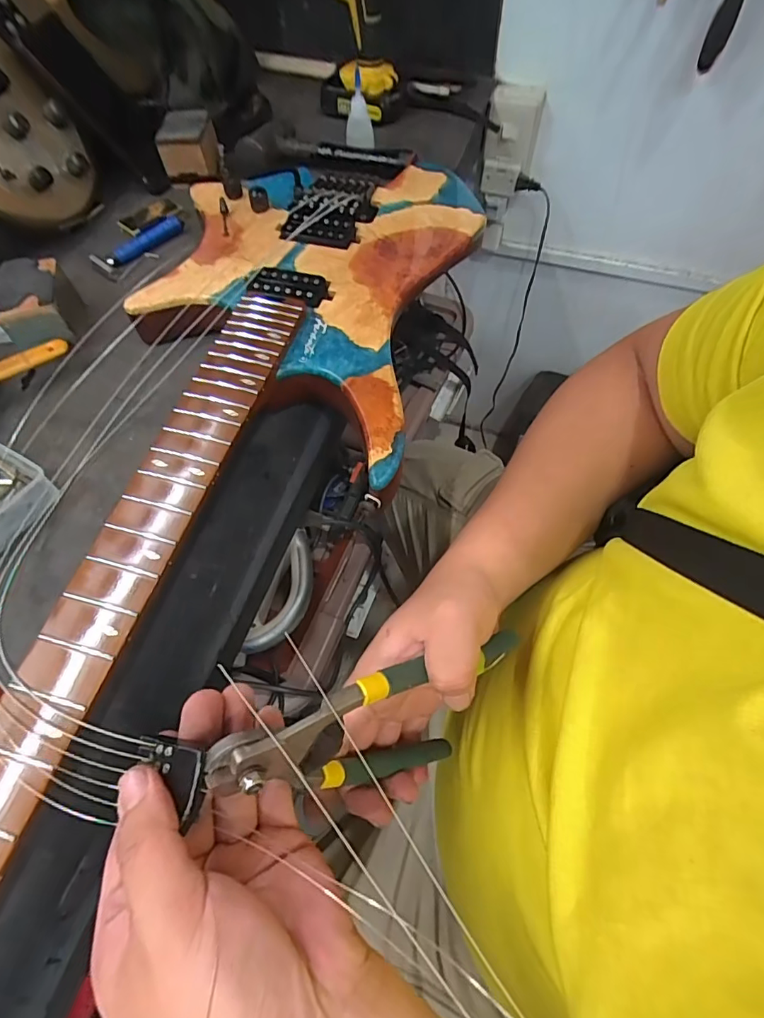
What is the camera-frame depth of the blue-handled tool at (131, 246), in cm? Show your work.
Opposite edges: (95, 266), (183, 220)
Physical size across the view ≈ 10.7 cm
Apparent size = √((183 - 95)² + (266 - 220)²) = 99 px
Focal length ≈ 490 px
Depth = focal length · physical size / apparent size = 490 · 10.7 / 99 = 53.0 cm
